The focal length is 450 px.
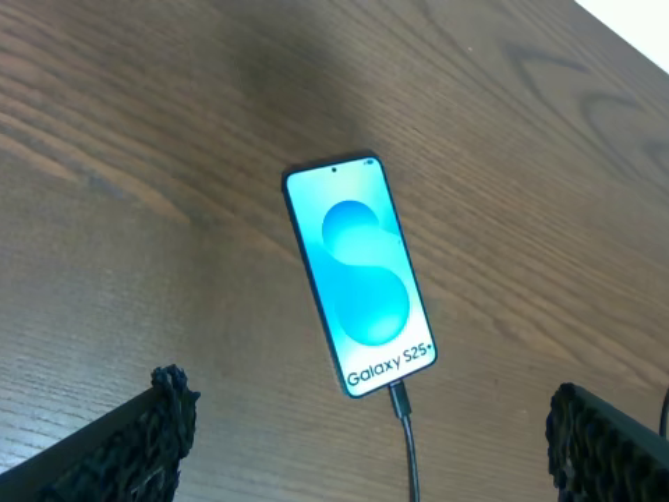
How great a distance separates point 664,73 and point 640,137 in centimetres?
9.9

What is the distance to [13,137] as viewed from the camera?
258 millimetres

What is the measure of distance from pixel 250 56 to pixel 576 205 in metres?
0.311

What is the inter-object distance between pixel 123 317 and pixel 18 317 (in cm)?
4.9

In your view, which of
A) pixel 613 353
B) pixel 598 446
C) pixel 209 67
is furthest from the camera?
pixel 613 353

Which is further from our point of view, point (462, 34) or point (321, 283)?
point (462, 34)

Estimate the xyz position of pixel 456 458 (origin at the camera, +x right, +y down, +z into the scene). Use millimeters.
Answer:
(91, 154, 330)

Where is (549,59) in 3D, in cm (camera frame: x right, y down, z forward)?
(20.5, -18.3, 41.3)

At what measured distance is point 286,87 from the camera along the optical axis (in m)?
0.316

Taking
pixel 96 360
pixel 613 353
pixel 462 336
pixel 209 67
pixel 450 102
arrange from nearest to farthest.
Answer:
pixel 96 360 → pixel 209 67 → pixel 462 336 → pixel 450 102 → pixel 613 353

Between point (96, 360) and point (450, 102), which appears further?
point (450, 102)

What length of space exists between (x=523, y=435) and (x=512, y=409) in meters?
0.024

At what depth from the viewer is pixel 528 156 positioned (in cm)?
39.0

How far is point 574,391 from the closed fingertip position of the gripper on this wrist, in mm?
42

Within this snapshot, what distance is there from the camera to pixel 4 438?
0.792ft

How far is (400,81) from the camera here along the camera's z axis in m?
0.351

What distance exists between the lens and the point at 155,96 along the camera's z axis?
28.6cm

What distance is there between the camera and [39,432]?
0.246 m

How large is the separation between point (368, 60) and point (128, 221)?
0.673 ft

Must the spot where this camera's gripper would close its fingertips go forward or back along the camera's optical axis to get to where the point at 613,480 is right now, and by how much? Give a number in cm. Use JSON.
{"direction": "back", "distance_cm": 2.5}

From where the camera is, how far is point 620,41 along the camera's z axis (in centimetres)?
45.6

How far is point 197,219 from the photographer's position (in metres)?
0.286

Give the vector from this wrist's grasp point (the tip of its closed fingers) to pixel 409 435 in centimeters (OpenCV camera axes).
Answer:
(4.6, 9.7, 22.1)

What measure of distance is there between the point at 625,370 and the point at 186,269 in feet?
1.302

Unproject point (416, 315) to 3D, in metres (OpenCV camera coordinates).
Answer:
(0.059, 0.046, 0.321)

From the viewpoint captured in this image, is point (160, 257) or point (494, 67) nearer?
point (160, 257)

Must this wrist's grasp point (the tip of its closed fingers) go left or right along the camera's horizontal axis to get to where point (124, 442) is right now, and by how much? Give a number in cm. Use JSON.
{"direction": "left", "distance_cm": 4.2}
